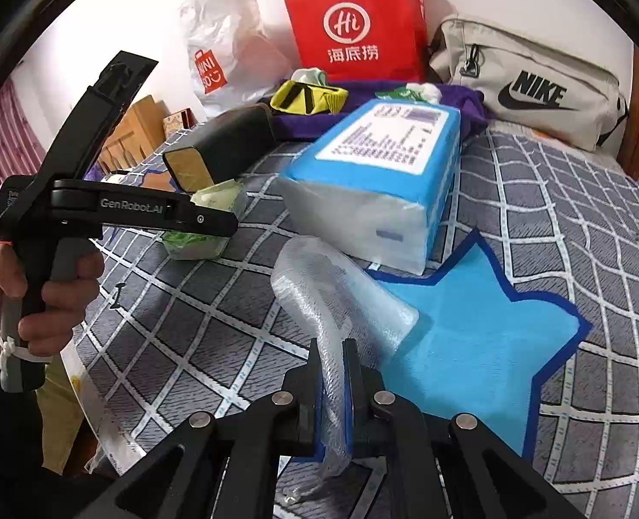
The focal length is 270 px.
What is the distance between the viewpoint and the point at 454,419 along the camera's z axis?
58mm

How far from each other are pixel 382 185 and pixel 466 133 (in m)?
0.17

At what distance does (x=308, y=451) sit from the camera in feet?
0.20

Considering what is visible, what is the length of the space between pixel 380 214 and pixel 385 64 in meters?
0.40

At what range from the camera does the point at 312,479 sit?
0.270 ft

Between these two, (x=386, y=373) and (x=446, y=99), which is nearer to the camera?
(x=386, y=373)

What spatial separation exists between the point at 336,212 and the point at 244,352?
0.09 metres

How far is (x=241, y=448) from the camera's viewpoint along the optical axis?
2.01 inches

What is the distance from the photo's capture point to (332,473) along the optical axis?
0.08 m

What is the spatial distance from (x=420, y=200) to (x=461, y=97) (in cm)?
30.4

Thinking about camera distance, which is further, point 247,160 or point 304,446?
point 247,160

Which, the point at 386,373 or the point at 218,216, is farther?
the point at 218,216

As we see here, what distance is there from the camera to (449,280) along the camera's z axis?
0.455ft

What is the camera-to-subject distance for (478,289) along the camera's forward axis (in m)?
0.13

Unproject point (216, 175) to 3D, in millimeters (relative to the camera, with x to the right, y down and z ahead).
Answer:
(-108, -88, 252)

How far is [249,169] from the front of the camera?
286mm

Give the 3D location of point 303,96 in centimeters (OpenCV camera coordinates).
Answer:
(-2.7, -24.8, 34.7)

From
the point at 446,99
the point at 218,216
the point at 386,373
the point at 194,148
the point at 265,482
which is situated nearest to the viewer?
the point at 265,482

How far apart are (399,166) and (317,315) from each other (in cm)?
8.6

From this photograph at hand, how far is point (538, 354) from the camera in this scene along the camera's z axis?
91mm

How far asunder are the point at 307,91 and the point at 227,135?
176 millimetres

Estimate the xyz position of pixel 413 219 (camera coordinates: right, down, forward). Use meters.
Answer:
(0.044, -0.019, 0.120)

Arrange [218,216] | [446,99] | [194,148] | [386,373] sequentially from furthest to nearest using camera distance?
[446,99], [194,148], [218,216], [386,373]
